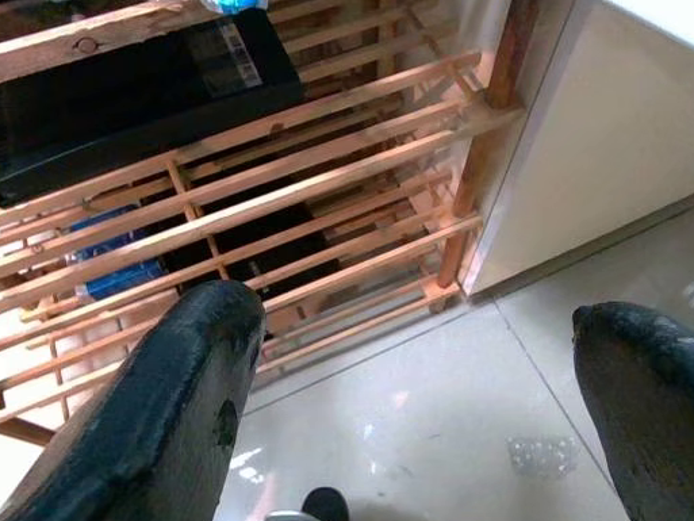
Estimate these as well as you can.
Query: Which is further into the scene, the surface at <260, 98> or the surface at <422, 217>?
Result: Farther: the surface at <422, 217>
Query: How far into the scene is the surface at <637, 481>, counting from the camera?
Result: Close to 8.0 cm.
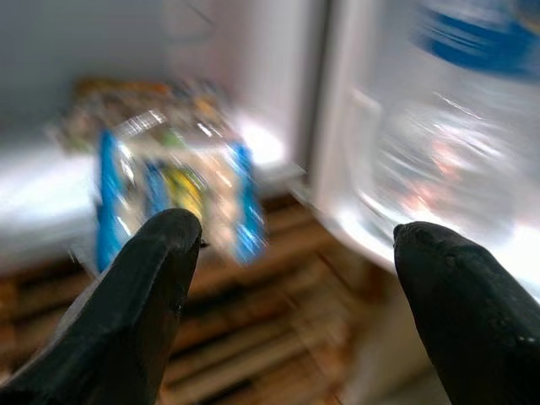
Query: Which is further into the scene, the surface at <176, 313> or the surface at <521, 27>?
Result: Farther: the surface at <521, 27>
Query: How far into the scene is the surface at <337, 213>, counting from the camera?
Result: Close to 21.5 cm.
